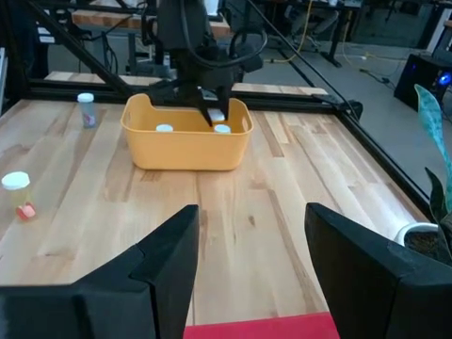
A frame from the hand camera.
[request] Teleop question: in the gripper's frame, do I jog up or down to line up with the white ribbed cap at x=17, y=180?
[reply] down
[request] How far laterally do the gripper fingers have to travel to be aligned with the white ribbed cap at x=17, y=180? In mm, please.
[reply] left by 256 mm
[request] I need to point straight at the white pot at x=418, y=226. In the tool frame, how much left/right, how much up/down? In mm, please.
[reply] right by 196 mm, down by 124 mm
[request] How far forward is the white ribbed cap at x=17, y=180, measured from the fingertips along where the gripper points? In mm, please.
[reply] about 227 mm
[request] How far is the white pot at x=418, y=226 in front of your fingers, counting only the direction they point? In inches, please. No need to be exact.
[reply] about 8 in
